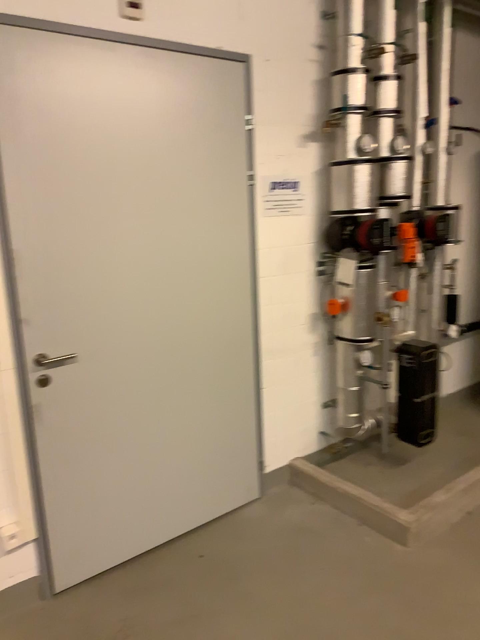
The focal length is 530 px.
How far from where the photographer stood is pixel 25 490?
6.88 feet

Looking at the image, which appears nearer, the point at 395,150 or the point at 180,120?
the point at 180,120

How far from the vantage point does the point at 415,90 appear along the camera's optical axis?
3.01 m

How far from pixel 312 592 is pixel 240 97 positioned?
2.20 metres

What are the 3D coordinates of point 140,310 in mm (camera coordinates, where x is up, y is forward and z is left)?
(13, 2312, 429)

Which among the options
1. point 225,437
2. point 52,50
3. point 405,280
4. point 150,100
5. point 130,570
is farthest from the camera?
point 405,280

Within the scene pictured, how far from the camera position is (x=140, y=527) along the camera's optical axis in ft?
8.08

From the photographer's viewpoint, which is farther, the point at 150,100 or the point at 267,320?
the point at 267,320

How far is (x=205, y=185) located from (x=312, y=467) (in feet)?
5.36

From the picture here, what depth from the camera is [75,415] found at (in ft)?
7.17

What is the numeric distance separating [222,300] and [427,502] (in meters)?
1.39

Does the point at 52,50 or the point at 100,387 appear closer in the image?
the point at 52,50

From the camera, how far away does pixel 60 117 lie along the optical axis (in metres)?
1.98

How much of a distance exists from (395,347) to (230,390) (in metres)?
1.04

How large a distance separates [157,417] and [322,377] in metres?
1.12

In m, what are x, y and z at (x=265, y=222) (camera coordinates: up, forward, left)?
(0.46, 2.69, -0.13)

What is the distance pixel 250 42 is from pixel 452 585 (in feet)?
8.36

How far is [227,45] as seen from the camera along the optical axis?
7.95 feet

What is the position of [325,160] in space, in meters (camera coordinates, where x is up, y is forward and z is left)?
(0.83, 2.91, -0.47)

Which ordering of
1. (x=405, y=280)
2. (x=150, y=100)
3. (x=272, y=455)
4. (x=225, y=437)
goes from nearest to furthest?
(x=150, y=100) < (x=225, y=437) < (x=272, y=455) < (x=405, y=280)

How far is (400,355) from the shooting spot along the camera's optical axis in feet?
9.93

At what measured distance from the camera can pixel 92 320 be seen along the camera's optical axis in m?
2.18

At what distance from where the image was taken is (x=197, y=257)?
246 cm
